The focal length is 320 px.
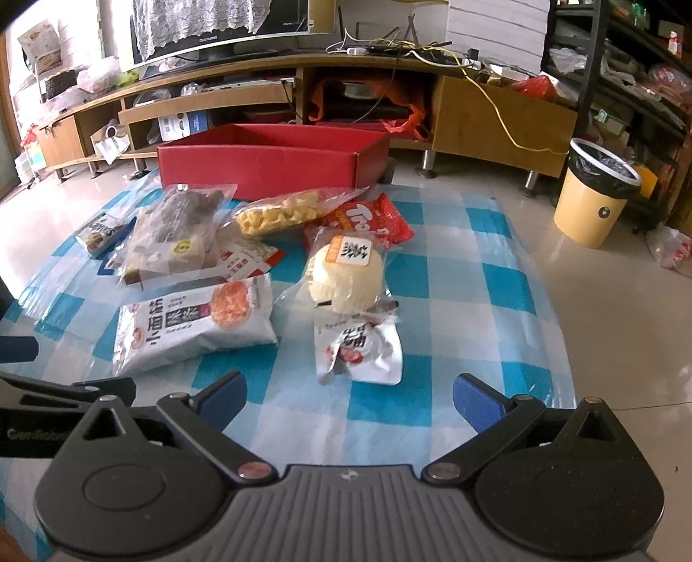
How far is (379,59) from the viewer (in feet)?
2.327

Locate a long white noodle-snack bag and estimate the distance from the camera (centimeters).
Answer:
(195, 324), 21.3 centimeters

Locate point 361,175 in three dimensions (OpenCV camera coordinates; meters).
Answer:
(0.014, -0.134, 0.329)

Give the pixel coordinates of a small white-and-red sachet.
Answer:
[359,350]

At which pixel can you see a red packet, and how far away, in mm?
[368, 216], 319 mm

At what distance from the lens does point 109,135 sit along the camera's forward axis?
95.8cm

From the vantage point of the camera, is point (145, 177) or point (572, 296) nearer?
point (145, 177)

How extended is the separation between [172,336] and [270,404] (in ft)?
0.282

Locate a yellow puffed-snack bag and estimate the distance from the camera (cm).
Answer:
[281,214], 25.9 cm

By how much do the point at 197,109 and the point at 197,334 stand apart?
0.960 meters

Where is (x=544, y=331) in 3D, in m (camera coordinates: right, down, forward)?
(0.180, 0.029, 0.256)

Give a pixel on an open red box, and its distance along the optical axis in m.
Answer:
(260, 162), 0.328 m

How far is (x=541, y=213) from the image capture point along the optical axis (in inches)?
35.73

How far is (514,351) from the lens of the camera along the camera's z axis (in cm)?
23.3

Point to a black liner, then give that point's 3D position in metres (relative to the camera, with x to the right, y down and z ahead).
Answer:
(592, 173), at (0.671, -0.351, 0.646)

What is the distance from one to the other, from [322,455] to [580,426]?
0.153 meters

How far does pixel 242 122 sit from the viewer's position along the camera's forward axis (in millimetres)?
1023

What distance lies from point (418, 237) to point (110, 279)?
32.8 centimetres

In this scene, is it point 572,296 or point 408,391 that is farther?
point 572,296

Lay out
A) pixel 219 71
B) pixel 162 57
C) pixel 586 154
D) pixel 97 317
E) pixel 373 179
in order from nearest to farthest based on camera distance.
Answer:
pixel 97 317
pixel 373 179
pixel 586 154
pixel 219 71
pixel 162 57

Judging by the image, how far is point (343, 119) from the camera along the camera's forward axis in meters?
0.883

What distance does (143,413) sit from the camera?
0.237 ft

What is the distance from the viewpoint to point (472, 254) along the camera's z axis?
0.311m
